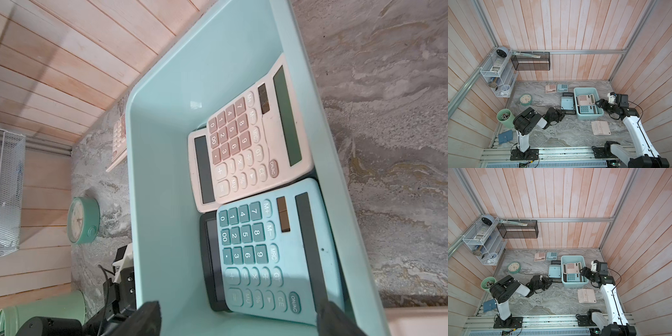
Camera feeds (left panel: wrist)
[request] How much farther forward along the gripper's axis is the pink calculator at x=244, y=140 than the fingertips? [centimetres] Tell me briefly.
[reply] Approximately 19.4 cm.
[request] What's the sideways correction so the jaws line up with the pink calculator at x=244, y=140? [centimetres] Tell me briefly.
[reply] I'd say 0.3 cm right.
[request] With depth held fixed, what translation aligns the gripper with the storage box at x=178, y=100? [centimetres] Tell me briefly.
[reply] The move is 8.4 cm left and 6.0 cm up.
[request] I want to know how far the storage box at x=178, y=100 is from the camera. [centimetres] Tell me briefly.
[reply] Roughly 28.4 cm from the viewpoint.
[request] Where does the pink calculator at x=244, y=140 lie vertically with respect to the gripper's line of approach, according to the wrist camera? [centimetres] Tell me briefly.
[reply] It's 2.2 cm up.
